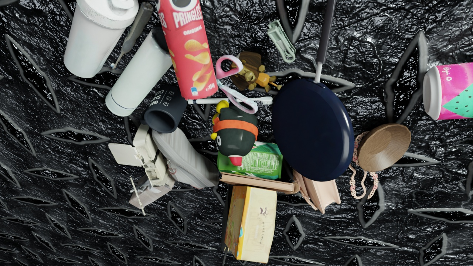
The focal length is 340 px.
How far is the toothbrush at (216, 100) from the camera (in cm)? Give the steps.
Opposite edges: (187, 100), (272, 100)
Real size parallel to the image plane ≈ 18.0 cm
Size in pixels = 272 − 187 = 85 px
Depth = focal length × real size / size in pixels = 340 × 18.0 / 85 = 72.0 cm
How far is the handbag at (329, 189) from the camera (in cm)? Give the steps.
Opposite edges: (292, 171), (368, 131)
Real size parallel to the image plane ≈ 19.8 cm
Size in pixels = √((368 − 292)² + (171 − 131)²) = 86 px
Depth = focal length × real size / size in pixels = 340 × 19.8 / 86 = 78.3 cm
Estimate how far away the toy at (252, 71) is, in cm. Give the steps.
Opposite edges: (230, 77), (276, 77)
Real size parallel to the image plane ≈ 8.5 cm
Size in pixels = 276 − 230 = 46 px
Depth = focal length × real size / size in pixels = 340 × 8.5 / 46 = 62.8 cm
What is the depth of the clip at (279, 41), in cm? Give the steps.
Opposite edges: (270, 22), (293, 61)
Real size parallel to the image plane ≈ 7.8 cm
Size in pixels = √((293 − 270)² + (61 − 22)²) = 45 px
Depth = focal length × real size / size in pixels = 340 × 7.8 / 45 = 58.9 cm
